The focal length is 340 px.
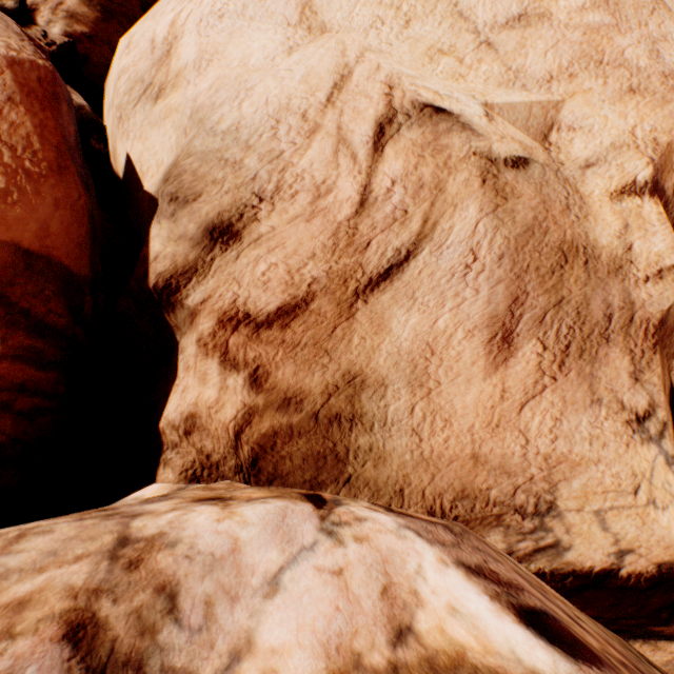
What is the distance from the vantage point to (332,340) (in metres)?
3.27

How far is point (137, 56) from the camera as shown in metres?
4.44

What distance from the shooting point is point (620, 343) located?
131 inches

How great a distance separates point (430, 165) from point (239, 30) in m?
3.13

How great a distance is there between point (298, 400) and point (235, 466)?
948 mm

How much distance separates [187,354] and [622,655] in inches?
183

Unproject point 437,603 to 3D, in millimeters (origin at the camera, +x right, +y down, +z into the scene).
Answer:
(652, 1731, 2186)

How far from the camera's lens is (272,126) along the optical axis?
3514 mm

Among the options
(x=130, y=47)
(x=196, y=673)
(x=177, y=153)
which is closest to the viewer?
(x=196, y=673)

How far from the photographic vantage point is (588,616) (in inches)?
132

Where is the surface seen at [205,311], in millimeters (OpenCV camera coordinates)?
(-1276, -251, 3279)

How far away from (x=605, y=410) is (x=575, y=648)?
1.96 metres

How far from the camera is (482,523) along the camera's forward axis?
329cm

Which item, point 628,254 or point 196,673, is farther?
point 628,254

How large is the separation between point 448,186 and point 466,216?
1.11ft

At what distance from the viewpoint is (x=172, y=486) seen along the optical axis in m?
3.76

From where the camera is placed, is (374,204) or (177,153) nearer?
(374,204)

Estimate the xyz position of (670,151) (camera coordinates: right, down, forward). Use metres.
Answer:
(3.98, -2.22, 4.02)

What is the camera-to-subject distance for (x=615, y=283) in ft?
11.2

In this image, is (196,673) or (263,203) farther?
(263,203)

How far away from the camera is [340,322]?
3.28 metres

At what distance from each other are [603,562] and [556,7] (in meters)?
6.31

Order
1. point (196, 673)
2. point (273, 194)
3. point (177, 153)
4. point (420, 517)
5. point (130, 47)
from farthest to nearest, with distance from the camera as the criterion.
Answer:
1. point (130, 47)
2. point (177, 153)
3. point (273, 194)
4. point (420, 517)
5. point (196, 673)
